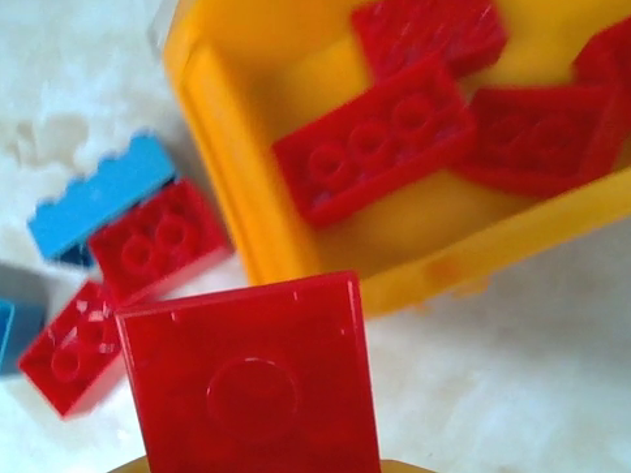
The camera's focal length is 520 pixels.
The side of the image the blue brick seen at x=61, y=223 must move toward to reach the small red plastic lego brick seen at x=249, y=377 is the right.
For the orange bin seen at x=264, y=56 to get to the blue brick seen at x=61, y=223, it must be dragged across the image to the left.
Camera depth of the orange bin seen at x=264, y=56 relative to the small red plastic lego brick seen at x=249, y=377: farther.
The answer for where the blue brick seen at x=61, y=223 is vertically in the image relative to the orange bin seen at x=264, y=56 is down.
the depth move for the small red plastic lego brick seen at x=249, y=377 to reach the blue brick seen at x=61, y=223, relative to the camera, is farther
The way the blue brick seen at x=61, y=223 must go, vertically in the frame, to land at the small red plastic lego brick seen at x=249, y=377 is down.
